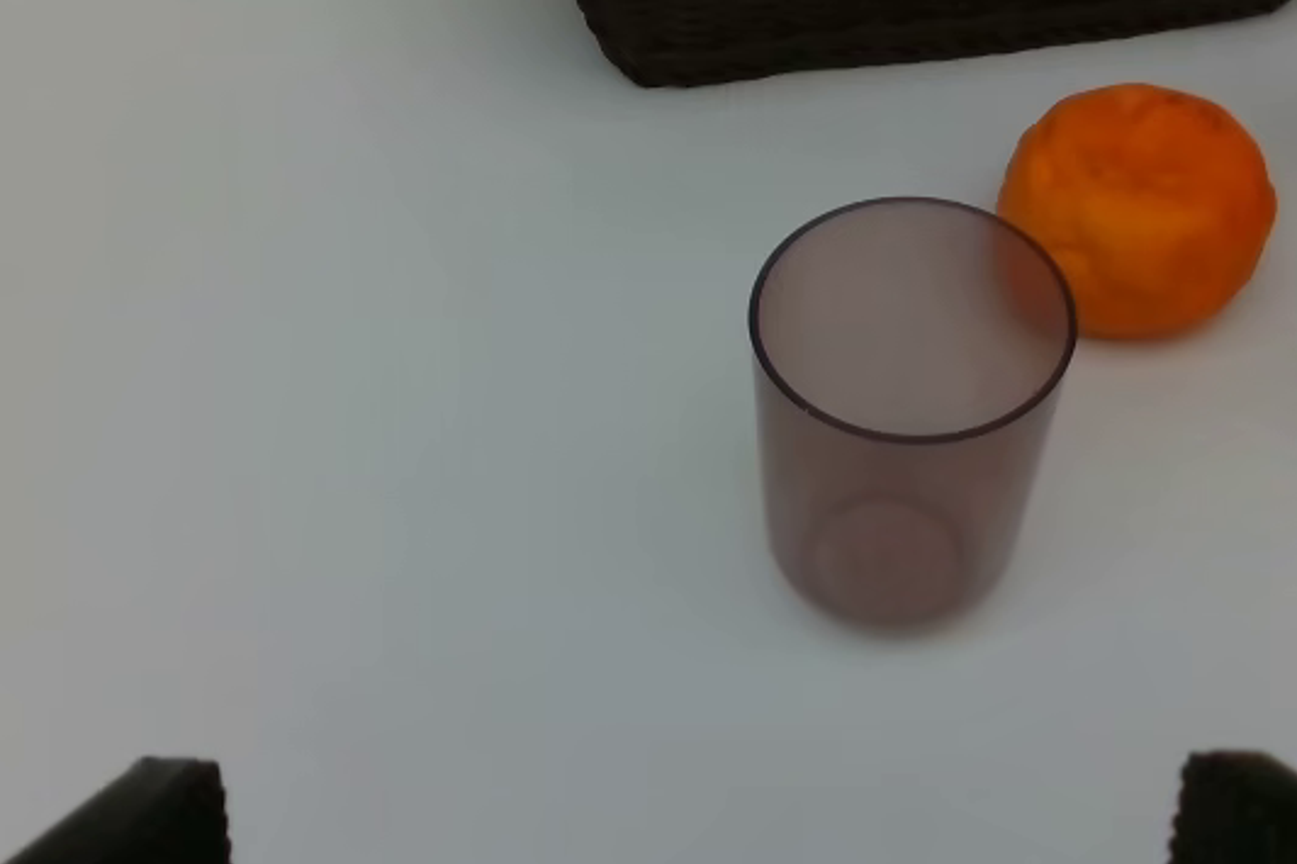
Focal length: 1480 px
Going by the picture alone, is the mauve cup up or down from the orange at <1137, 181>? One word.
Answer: Down
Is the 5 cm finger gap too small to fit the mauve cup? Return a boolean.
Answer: True
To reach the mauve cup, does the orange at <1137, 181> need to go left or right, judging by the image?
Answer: Left
